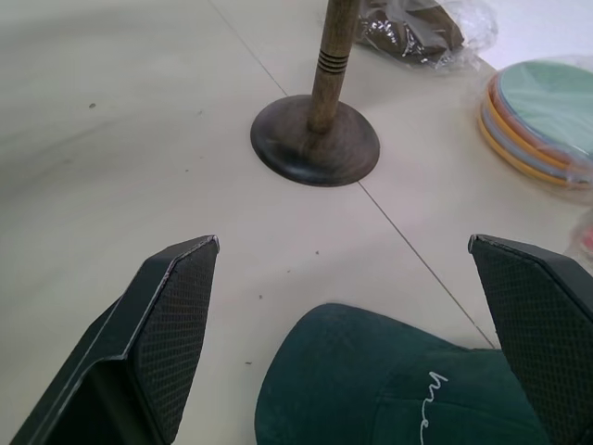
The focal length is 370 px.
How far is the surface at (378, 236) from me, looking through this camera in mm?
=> 380
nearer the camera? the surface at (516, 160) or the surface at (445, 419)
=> surface at (445, 419)
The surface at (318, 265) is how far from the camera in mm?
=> 350
